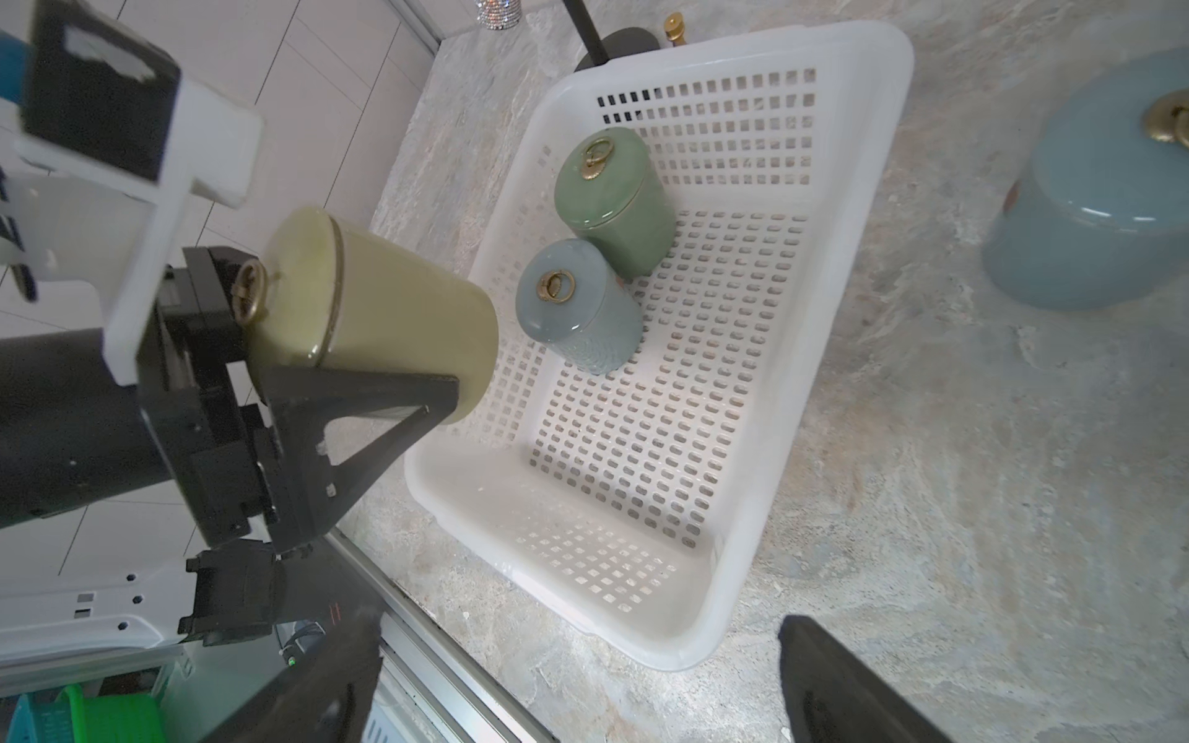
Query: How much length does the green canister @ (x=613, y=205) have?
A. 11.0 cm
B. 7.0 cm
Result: A
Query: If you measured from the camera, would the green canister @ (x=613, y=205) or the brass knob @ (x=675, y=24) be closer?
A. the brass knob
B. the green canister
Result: B
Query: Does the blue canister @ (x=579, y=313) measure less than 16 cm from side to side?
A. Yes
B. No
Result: A
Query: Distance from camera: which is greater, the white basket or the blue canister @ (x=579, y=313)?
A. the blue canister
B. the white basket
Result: B
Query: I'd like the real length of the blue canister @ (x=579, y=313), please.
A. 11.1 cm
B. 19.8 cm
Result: A
